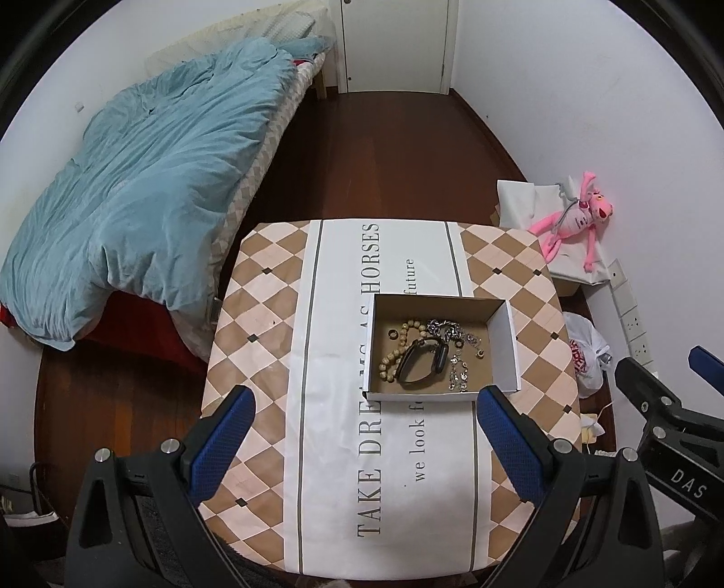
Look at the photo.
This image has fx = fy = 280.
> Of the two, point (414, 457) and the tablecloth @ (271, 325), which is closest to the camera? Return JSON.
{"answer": "point (414, 457)"}
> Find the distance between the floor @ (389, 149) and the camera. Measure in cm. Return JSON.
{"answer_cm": 133.5}
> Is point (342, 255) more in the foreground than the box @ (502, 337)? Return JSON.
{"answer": false}
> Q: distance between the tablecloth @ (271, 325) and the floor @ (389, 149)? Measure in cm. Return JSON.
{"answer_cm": 132.2}
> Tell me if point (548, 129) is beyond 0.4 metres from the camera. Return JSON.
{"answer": true}
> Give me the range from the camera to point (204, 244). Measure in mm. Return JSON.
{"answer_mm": 409}
